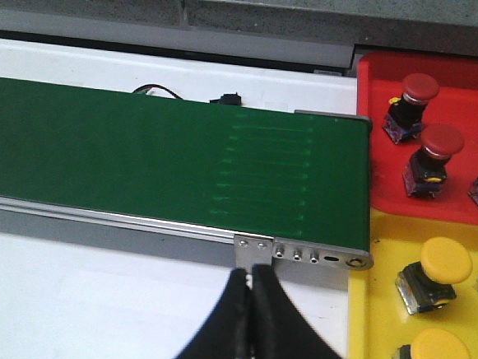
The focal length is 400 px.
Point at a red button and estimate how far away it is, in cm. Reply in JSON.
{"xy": [420, 86], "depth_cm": 42.0}
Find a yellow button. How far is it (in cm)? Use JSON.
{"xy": [441, 358], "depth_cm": 26.4}
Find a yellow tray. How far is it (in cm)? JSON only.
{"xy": [380, 323], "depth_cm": 35.3}
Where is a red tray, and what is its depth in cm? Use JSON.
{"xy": [474, 102], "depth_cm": 51.8}
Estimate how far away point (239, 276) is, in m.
0.10
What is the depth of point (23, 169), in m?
0.37
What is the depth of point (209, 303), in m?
0.37
